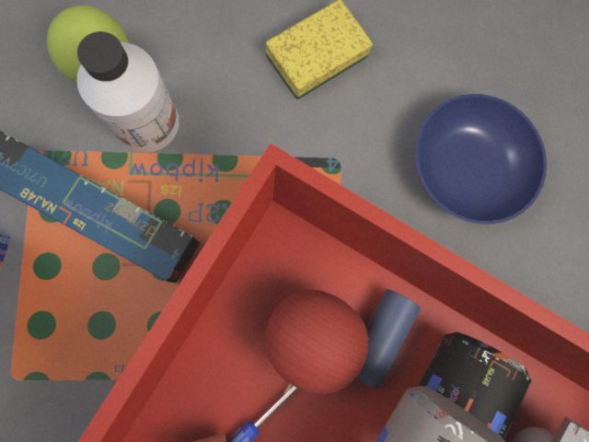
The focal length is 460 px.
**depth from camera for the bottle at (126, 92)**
33.1 centimeters

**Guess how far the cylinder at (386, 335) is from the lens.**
37.7 centimeters

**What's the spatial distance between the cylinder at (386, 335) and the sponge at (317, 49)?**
26.4 centimeters

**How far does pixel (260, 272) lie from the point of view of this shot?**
41.2 centimeters

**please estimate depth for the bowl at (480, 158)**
44.3 centimeters

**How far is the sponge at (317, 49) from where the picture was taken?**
42.7 centimeters

